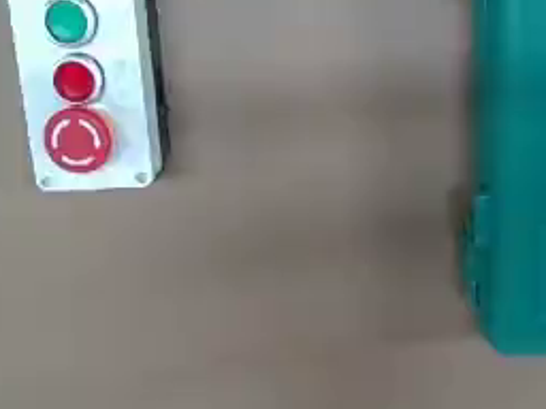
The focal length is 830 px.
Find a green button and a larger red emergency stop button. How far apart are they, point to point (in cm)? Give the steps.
Green button: at (69, 20), depth ~ 45.8 cm
Larger red emergency stop button: at (79, 141), depth ~ 47.4 cm
Difference across the image ~ 6.7 cm
Depth difference = 47.4 - 45.8 = 1.6 cm
Straight-line distance = sqrt(difference across the image**2 + depth difference**2) = sqrt(6.7**2 + 1.6**2) = 6.9 cm
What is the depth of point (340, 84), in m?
0.545
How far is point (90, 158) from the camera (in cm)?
47.7
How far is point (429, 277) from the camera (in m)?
0.589
